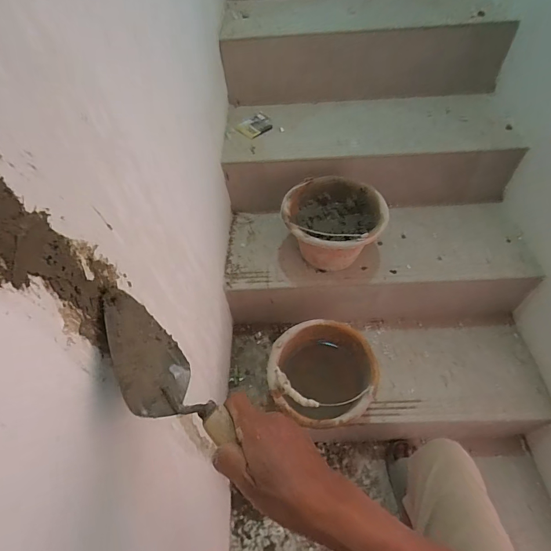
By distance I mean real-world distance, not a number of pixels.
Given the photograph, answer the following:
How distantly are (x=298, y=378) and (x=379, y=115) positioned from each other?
0.786 m

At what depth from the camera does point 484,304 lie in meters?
0.993

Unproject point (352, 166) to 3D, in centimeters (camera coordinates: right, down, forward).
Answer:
(20.8, -29.4, 98.4)

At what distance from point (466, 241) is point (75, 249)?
949mm

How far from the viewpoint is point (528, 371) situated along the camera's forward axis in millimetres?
954

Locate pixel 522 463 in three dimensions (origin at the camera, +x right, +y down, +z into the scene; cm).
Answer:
(65.4, 49.6, 96.3)

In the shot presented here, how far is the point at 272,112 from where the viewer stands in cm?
109.2

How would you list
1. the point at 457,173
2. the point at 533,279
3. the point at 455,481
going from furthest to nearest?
1. the point at 457,173
2. the point at 533,279
3. the point at 455,481

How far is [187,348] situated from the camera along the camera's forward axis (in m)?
0.622

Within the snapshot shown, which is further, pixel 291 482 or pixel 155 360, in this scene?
pixel 155 360

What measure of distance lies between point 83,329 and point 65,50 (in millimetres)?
234

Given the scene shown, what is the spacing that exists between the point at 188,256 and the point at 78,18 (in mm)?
381

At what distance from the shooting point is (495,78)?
1023 millimetres

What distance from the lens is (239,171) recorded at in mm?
1015

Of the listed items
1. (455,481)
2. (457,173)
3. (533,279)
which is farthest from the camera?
(457,173)

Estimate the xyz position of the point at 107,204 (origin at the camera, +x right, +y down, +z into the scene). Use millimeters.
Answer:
(-169, -71, 367)

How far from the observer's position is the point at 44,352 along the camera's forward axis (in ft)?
0.871

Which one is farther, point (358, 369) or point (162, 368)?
point (358, 369)

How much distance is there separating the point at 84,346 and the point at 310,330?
2.075 ft

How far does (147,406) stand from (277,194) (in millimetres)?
823

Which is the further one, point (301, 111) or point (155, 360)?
point (301, 111)

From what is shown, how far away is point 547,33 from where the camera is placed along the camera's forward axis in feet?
3.000

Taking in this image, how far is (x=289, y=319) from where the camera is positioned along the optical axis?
1.041 meters
